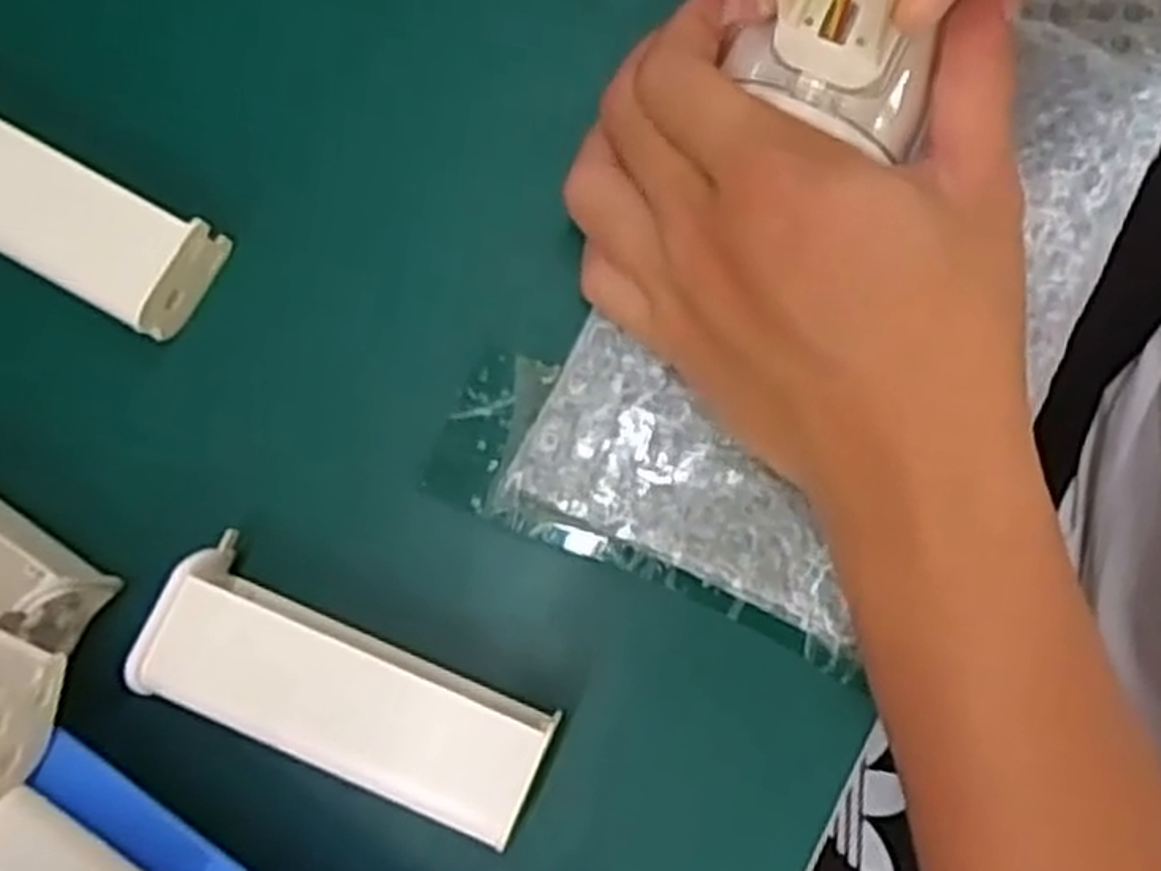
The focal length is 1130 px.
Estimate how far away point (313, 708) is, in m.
0.273
